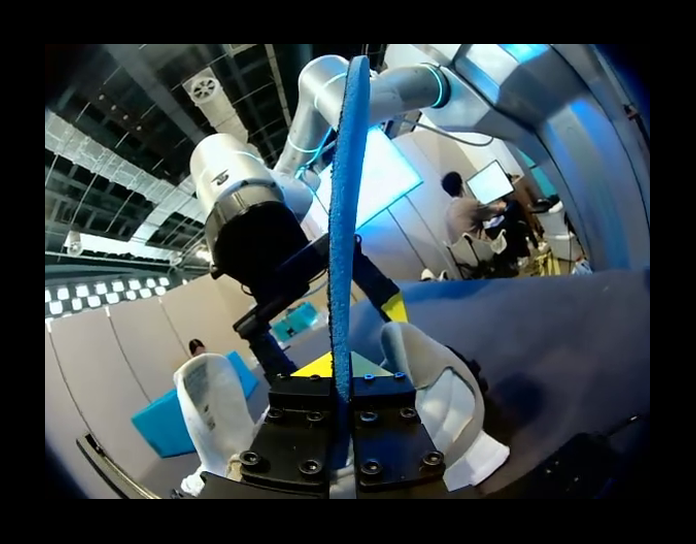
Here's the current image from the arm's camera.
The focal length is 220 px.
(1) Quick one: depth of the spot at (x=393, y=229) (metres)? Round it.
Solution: 2.0
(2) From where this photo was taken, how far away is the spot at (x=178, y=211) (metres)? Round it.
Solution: 3.9
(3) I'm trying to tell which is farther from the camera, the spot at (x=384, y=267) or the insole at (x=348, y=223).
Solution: spot at (x=384, y=267)
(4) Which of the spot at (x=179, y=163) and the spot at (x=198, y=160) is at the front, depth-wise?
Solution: spot at (x=198, y=160)
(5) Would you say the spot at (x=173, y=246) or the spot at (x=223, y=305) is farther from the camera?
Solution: spot at (x=173, y=246)
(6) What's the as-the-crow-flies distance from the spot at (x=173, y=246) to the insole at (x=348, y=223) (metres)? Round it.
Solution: 6.9
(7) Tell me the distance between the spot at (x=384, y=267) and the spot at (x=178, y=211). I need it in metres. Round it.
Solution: 5.0
